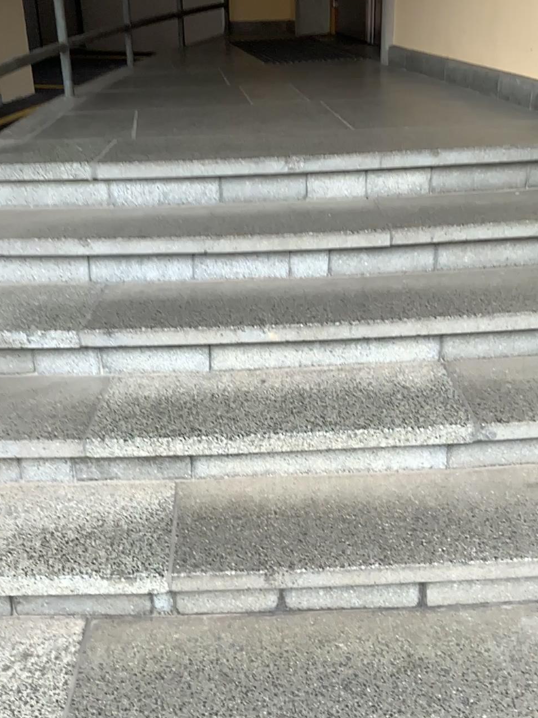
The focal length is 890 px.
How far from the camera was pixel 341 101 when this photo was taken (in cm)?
371

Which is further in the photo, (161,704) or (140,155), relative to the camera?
(140,155)

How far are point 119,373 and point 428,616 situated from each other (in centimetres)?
97

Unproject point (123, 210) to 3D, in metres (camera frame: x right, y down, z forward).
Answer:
(-0.44, -0.45, 2.69)

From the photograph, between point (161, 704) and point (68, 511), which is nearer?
point (161, 704)

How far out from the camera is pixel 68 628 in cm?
184

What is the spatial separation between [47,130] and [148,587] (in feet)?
6.59

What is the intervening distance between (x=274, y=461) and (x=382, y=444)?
0.26 metres

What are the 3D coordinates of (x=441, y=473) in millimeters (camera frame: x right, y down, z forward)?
(408, 272, 2098)

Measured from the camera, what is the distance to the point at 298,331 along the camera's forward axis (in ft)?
7.68

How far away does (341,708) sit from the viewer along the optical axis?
1.63 metres

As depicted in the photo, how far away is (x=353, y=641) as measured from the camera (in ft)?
5.90

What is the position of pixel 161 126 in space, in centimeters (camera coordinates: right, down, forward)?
(-39, -85, 328)

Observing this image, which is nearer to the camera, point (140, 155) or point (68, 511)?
point (68, 511)

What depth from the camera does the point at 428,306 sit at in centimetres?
242

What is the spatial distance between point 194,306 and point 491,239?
90 centimetres

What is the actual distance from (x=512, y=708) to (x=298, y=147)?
74.6 inches

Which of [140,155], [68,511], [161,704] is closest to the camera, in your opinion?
[161,704]

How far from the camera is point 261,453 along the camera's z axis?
2.11 metres

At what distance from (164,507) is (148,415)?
0.27 meters

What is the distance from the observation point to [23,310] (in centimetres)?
241

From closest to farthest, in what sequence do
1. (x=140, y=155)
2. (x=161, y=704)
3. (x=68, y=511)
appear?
(x=161, y=704) → (x=68, y=511) → (x=140, y=155)

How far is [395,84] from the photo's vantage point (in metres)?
4.10
